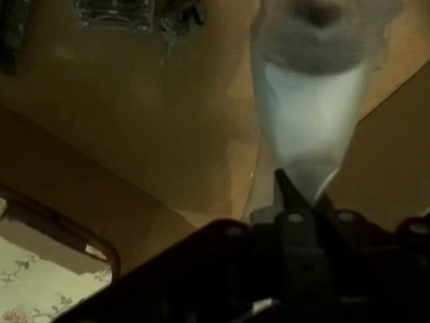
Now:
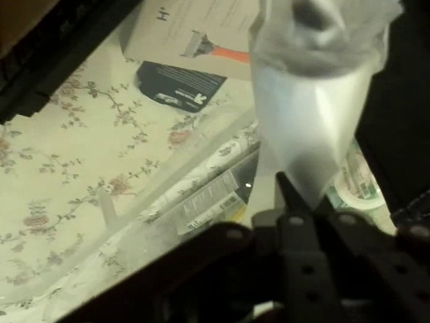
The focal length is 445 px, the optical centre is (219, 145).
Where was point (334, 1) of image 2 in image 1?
moved
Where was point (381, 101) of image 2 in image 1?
out of view
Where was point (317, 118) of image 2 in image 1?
moved
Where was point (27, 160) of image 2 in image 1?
out of view
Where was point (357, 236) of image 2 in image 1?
on the gripper
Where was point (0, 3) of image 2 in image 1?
hidden
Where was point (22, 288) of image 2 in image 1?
out of view
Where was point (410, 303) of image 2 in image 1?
on the gripper
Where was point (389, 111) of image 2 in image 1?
out of view
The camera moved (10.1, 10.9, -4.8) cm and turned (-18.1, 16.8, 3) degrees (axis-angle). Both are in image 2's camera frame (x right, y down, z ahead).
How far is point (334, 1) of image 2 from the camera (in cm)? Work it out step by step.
Same point in image 1: it moved, so can't triangulate
Estimated depth ≈ 15.4 cm
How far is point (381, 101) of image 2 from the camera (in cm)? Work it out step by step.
Same point in image 1: out of view, so can't triangulate
Estimated depth ≈ 43.3 cm
